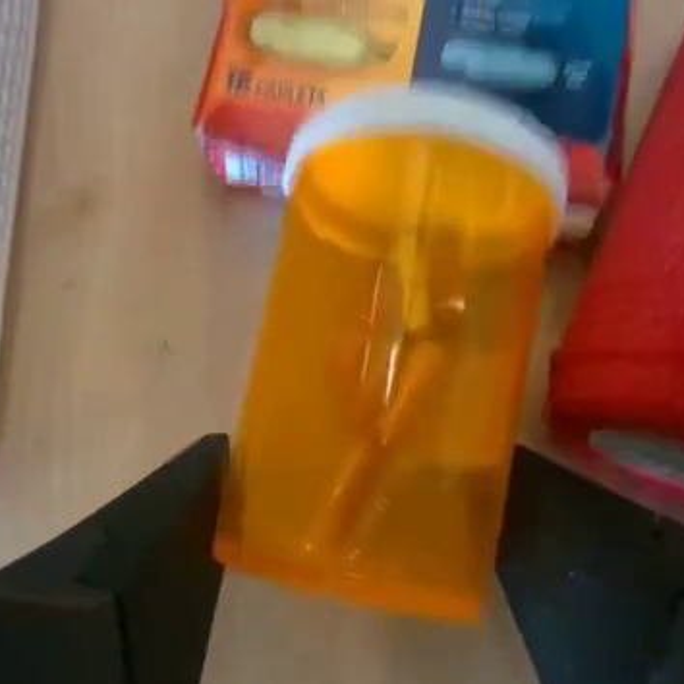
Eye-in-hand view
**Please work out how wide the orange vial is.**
39 mm

